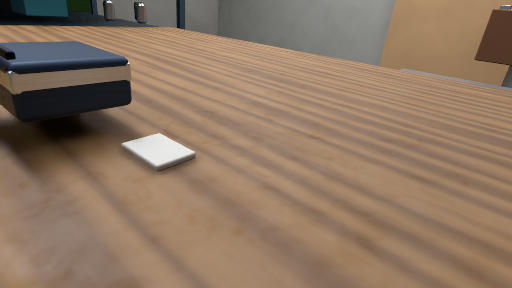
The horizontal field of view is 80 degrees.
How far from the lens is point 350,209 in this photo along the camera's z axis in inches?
10.82

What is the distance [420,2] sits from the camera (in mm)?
2771

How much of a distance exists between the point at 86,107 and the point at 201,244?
224 mm

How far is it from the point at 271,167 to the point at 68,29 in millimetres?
1317

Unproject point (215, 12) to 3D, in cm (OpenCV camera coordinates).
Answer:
(-58.2, -188.9, 442.8)

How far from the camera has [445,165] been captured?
1.242 feet

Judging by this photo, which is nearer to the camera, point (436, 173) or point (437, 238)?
point (437, 238)

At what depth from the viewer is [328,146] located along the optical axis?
1.312 feet

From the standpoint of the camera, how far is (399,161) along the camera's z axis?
1.237 ft

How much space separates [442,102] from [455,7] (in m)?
2.556

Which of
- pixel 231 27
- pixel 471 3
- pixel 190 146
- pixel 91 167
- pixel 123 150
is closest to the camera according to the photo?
pixel 91 167

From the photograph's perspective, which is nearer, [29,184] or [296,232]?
[296,232]

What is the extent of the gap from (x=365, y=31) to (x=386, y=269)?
11.174ft

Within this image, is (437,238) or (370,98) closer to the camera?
(437,238)

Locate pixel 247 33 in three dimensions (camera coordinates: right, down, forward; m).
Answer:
(-0.116, -1.511, 4.214)

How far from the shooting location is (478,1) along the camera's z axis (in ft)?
8.232

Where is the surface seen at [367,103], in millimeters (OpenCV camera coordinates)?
(222, -81, 615)

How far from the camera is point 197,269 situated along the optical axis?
0.651 ft

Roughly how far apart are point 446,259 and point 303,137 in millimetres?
228

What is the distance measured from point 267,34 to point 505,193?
13.007 ft

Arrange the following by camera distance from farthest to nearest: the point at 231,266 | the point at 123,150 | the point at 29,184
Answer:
1. the point at 123,150
2. the point at 29,184
3. the point at 231,266

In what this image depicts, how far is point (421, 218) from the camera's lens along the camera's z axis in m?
0.272

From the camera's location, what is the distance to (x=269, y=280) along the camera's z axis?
196 millimetres
